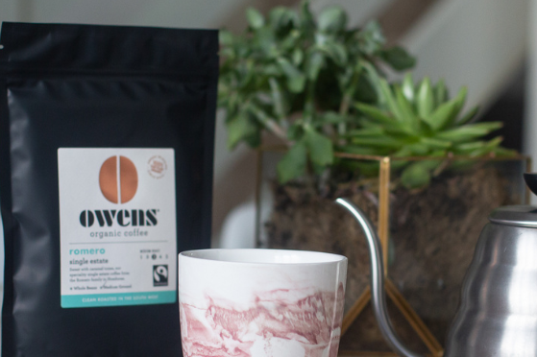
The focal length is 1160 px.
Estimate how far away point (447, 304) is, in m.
0.844
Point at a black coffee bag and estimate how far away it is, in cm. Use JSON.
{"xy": [102, 196], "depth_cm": 73.7}
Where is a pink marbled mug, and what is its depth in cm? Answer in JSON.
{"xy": [259, 332], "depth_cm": 64.5}
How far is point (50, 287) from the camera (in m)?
0.732
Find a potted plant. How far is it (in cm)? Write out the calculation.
Pixel: (349, 146)
Endpoints: (248, 11), (461, 275)
Apparent size = √((461 - 248)² + (275 - 11)²) = 339 px
Real size ≈ 25.4 cm
Distance = focal length × real size / apparent size = 1160 × 25.4 / 339 = 86.9 cm
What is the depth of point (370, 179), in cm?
85.5
